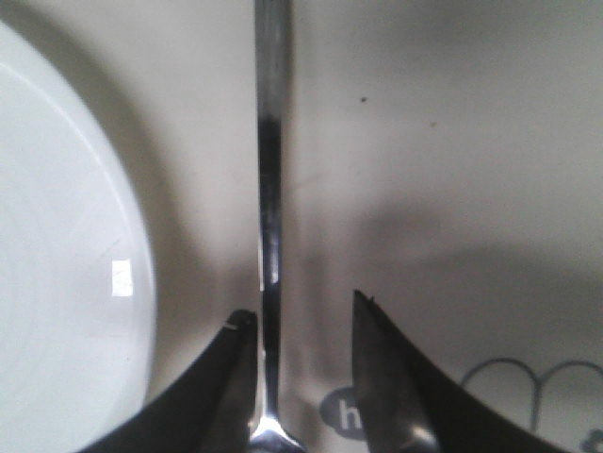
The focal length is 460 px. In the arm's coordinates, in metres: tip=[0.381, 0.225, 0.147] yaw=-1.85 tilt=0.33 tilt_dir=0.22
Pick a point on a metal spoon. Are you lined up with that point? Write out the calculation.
Metal spoon: pixel (268, 438)
Spot straight below the gripper: (324, 310)
Offset right in the image ≈ -0.019 m
Offset up in the image ≈ -0.041 m
Image right, in the arm's axes = (cos(yaw), sin(yaw)) = (cos(-1.85), sin(-1.85)) = (-0.276, -0.961)
Image up, in the arm's axes = (-sin(yaw), cos(yaw)) = (0.961, -0.276)
Move = offset right * image right + offset up * image up = -0.019 * (-0.276, -0.961) + (-0.041) * (0.961, -0.276) = (-0.034, 0.030) m
New position = tip + move = (0.381, 0.225) + (-0.034, 0.030) = (0.347, 0.255) m
Length of the move = sqrt((-0.034)^2 + 0.030^2) = 0.045 m
Lined up (within 0.02 m)? 0.045 >= 0.02, so no
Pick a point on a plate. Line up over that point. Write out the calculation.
Plate: pixel (78, 288)
Spot straight below the gripper: (324, 310)
Offset right in the image ≈ -0.075 m
Offset up in the image ≈ 0.009 m
Image right, in the arm's axes = (cos(yaw), sin(yaw)) = (cos(-1.85), sin(-1.85)) = (-0.276, -0.961)
Image up, in the arm's axes = (-sin(yaw), cos(yaw)) = (0.961, -0.276)
Move = offset right * image right + offset up * image up = -0.075 * (-0.276, -0.961) + 0.009 * (0.961, -0.276) = (0.029, 0.070) m
New position = tip + move = (0.381, 0.225) + (0.029, 0.070) = (0.410, 0.295) m
Length of the move = sqrt(0.029^2 + 0.070^2) = 0.076 m
Lined up already (within 0.02 m)? 0.076 >= 0.02, so no
